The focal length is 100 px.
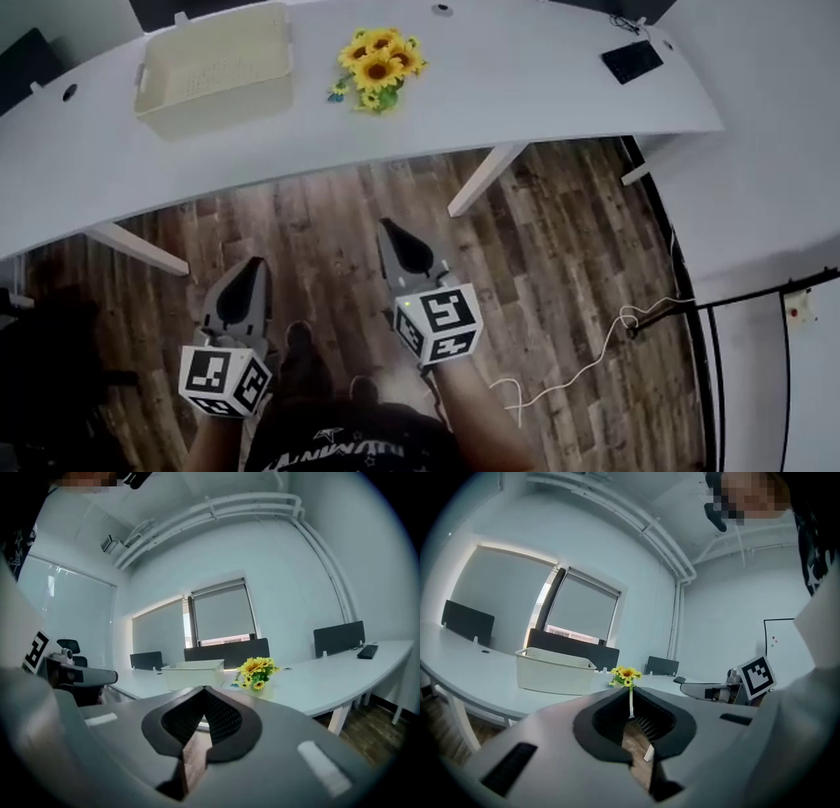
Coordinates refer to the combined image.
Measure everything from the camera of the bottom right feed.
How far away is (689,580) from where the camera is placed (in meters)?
1.69

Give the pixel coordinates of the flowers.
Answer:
(627, 676)

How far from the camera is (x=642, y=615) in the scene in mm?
1291

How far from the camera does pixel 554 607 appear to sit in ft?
2.77

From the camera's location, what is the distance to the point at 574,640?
74.1 centimetres

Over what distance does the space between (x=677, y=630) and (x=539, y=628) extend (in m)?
2.02

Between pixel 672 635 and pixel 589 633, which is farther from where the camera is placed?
pixel 672 635

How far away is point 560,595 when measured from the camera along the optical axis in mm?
874

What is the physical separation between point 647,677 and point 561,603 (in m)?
1.23

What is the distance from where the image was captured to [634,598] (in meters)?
1.20

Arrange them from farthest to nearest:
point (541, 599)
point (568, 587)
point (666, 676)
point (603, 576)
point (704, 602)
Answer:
point (704, 602)
point (666, 676)
point (603, 576)
point (568, 587)
point (541, 599)

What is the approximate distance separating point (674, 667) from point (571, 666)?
5.136ft

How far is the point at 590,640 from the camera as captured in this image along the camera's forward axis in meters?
1.16

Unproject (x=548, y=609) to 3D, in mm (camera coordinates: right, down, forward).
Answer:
(-829, -309, 827)

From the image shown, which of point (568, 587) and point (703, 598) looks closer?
point (568, 587)

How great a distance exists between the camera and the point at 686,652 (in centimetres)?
165.2

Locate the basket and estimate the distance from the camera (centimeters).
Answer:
(555, 672), 33.3 centimeters

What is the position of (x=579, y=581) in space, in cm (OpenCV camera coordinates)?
(-57.0, -67.2, 97.6)

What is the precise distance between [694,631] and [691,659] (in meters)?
0.52
